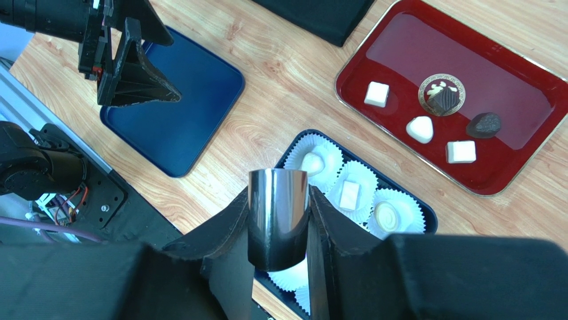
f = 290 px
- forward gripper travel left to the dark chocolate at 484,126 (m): 0.16
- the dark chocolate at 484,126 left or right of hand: right
